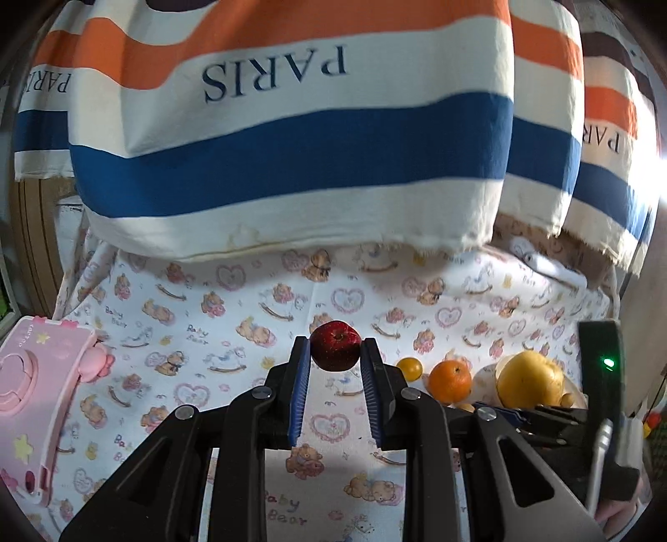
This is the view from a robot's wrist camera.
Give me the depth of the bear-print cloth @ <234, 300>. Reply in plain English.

Seen from the camera, the bear-print cloth @ <234, 300> lies at a depth of 0.278 m.

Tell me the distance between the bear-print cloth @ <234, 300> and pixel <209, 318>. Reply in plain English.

Taking depth into account, the bear-print cloth @ <234, 300> and pixel <209, 318> are 0.041 m apart.

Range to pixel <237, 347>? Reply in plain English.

Pixel <237, 347> sits 0.268 m from the camera.

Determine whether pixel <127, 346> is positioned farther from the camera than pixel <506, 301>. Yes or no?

no

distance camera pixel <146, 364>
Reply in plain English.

In this image, the depth of pixel <146, 364> is roughly 0.213 m.

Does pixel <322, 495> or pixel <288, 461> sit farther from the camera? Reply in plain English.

For pixel <322, 495> versus pixel <288, 461>, the deeper object is pixel <288, 461>.

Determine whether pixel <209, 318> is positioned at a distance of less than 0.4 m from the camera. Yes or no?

yes

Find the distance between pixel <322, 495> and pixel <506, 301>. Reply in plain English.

Pixel <506, 301> lies at a distance from pixel <322, 495> of about 0.309 m.

